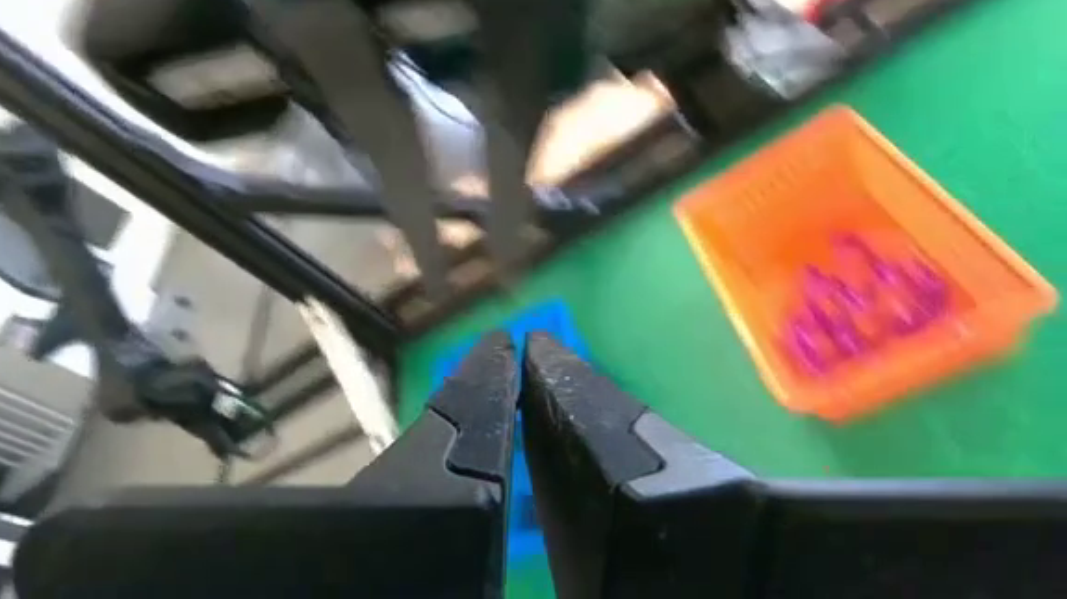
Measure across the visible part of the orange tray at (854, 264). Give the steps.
Actual size: about 15.4 cm
Edge pixels: (788, 135), (936, 381)
Apparent size = sqrt((936 - 788)^2 + (381 - 135)^2) = 287 px
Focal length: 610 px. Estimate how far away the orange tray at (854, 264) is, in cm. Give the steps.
Depth = focal length * actual size / apparent size = 610 * 15.4 / 287 = 32.7 cm
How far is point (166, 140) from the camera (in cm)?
44.0
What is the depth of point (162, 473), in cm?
263.6
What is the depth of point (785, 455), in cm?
31.8
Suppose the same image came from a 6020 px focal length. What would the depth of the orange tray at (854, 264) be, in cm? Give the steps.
Depth = focal length * actual size / apparent size = 6020 * 15.4 / 287 = 323.0 cm
